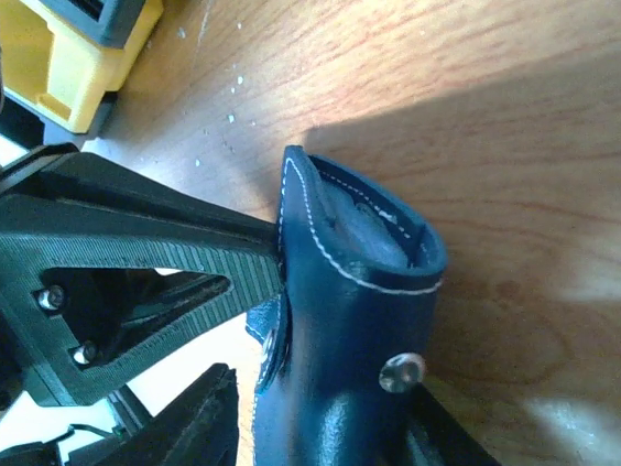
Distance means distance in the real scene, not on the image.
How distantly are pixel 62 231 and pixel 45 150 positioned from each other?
0.240 feet

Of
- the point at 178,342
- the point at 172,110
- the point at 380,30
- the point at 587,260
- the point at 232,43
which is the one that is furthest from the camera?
the point at 172,110

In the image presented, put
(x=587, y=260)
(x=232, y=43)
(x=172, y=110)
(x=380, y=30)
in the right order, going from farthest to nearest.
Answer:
1. (x=172, y=110)
2. (x=232, y=43)
3. (x=380, y=30)
4. (x=587, y=260)

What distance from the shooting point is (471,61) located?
7.7cm

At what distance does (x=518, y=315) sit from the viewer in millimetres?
77

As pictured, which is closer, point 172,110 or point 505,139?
point 505,139

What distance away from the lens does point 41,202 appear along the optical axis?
11.5 centimetres

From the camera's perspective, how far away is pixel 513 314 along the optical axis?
0.078 meters

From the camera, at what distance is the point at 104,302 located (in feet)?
0.440

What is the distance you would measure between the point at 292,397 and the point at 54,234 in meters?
0.071

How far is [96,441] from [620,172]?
0.523m

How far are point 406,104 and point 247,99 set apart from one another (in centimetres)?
7.2

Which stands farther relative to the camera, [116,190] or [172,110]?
[172,110]

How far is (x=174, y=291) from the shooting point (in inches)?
5.69

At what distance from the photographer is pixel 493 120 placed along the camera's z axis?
76 millimetres

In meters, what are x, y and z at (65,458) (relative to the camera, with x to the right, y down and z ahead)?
(-0.248, 0.228, 0.427)

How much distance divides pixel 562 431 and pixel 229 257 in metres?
0.081

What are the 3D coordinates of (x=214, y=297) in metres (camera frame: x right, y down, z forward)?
(-0.028, 0.019, 0.123)

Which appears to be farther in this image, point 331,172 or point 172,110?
point 172,110

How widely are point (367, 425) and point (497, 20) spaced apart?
7.0 cm

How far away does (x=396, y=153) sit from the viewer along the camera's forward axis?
9.6 cm

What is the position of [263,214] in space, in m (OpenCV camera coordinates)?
(-0.016, -0.006, 0.150)

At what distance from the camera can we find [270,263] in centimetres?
11.4
